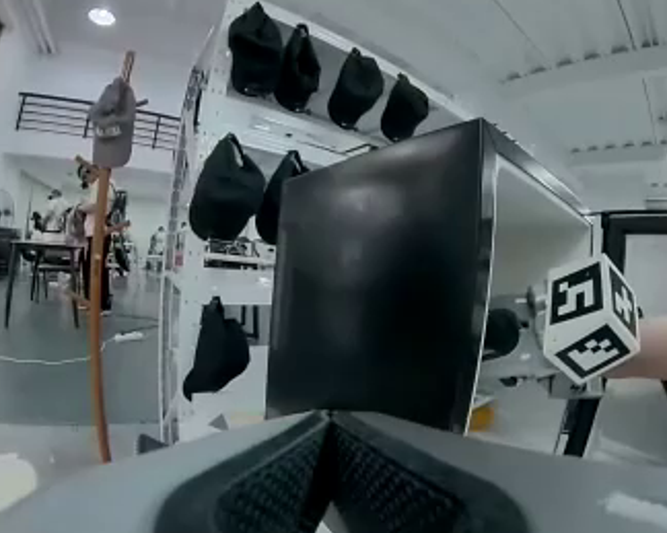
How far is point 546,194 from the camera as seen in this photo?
0.985 feet

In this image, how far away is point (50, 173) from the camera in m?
3.15

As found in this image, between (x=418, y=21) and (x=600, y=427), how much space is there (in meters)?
2.59

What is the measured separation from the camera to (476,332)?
22.0cm

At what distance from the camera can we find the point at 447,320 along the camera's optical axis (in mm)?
232

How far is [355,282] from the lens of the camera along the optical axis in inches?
12.74

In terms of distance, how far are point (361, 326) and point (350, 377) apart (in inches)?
2.38

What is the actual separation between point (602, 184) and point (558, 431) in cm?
486.0

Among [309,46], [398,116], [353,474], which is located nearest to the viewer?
[353,474]

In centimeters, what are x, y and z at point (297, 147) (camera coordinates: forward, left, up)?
(85.8, 10.3, 34.5)

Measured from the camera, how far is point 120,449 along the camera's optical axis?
1.14 metres

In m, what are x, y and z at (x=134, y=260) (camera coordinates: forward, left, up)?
(3.850, 2.739, 0.082)

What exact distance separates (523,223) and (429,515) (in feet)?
1.71

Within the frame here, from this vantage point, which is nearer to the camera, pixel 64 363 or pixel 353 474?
pixel 353 474

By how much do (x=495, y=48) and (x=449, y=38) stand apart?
0.38 metres

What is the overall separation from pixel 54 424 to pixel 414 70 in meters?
3.12

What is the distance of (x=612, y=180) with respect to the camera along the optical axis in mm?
3402

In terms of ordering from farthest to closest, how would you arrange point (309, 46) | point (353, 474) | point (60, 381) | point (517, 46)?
1. point (517, 46)
2. point (60, 381)
3. point (309, 46)
4. point (353, 474)

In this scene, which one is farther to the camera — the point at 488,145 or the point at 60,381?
the point at 60,381

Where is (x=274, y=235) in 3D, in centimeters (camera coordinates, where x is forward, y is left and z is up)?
(81.2, 15.6, 8.2)

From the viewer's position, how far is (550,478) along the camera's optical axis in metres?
0.05

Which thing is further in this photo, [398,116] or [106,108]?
[398,116]

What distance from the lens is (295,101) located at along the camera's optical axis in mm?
823
